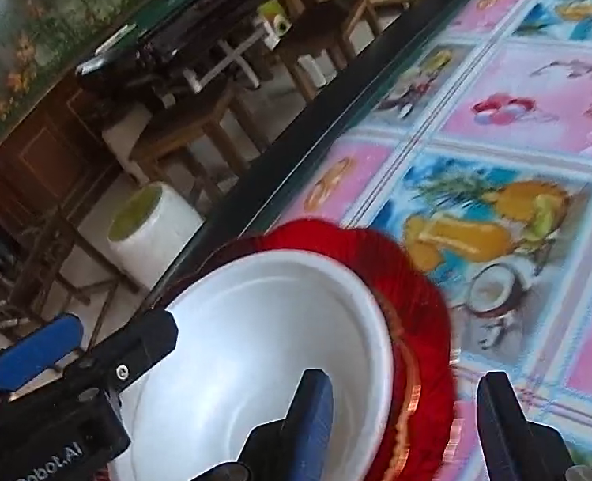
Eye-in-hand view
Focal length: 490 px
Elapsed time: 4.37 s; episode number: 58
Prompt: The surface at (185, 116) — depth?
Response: 1544 millimeters

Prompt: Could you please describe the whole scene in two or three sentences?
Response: A robotic gripper with black and blue parts is held over a table, close to a white bowl and a red, scalloped-edged object. The tablecloth has a checked pattern with pictures of fruit. In the background there are wooden stools, a white bin-like container and a tiled floor.

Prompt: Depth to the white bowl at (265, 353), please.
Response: 247 millimeters

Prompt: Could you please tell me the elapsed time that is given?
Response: The elapsed time given is 4.37 s.

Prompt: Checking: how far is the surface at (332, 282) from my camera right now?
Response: 208 millimeters

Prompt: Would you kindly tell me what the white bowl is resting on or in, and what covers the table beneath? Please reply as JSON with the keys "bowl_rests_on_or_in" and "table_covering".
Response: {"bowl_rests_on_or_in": "a red object with a scalloped edge", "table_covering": "a tablecloth printed with fruit"}

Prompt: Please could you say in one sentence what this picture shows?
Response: The picture shows a close view from a gripper of a white bowl and a red scalloped dish-like object on a colourful table, with wooden stools behind.

